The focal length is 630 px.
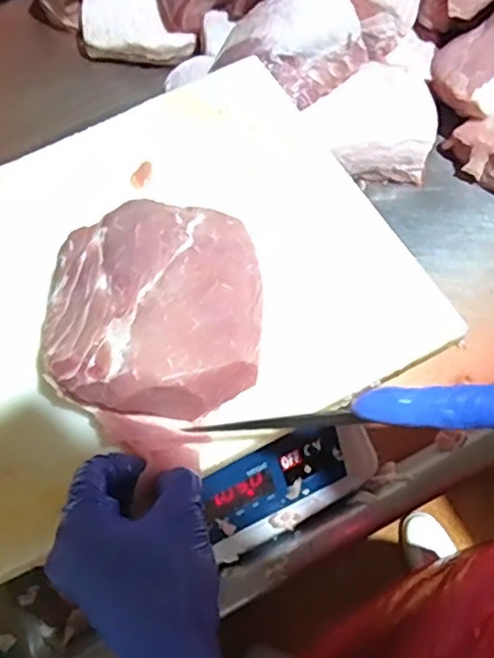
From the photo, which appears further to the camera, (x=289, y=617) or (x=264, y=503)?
(x=289, y=617)

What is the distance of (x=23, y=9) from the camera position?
842 millimetres

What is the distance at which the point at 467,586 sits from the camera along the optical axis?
0.42m

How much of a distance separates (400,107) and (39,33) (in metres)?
0.48

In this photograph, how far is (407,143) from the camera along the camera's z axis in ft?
2.23

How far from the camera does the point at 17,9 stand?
84.1 cm

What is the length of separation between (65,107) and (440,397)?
2.093ft

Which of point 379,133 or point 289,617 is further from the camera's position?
point 289,617

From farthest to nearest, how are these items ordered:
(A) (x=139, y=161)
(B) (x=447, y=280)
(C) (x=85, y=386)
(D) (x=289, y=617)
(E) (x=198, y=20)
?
(D) (x=289, y=617), (E) (x=198, y=20), (B) (x=447, y=280), (A) (x=139, y=161), (C) (x=85, y=386)

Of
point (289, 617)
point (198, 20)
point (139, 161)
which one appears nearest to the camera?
point (139, 161)

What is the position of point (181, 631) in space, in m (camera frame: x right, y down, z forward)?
(-0.031, 0.142, 0.289)

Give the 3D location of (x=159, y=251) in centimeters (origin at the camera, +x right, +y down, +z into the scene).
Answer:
(-5.8, -5.1, 41.5)

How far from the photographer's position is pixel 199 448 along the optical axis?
40.5cm

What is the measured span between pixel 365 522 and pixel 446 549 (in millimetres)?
860

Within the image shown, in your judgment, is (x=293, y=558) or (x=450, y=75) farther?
(x=450, y=75)

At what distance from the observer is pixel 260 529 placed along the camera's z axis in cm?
52.0

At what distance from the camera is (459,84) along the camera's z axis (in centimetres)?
68.9

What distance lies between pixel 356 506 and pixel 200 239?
0.28 metres

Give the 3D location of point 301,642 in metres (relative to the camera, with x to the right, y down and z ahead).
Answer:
(0.107, 0.623, 1.233)

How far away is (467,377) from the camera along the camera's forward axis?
0.63 m

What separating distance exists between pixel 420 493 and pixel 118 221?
348 millimetres

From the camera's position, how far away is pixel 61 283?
408 millimetres

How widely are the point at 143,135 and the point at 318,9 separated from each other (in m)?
0.25
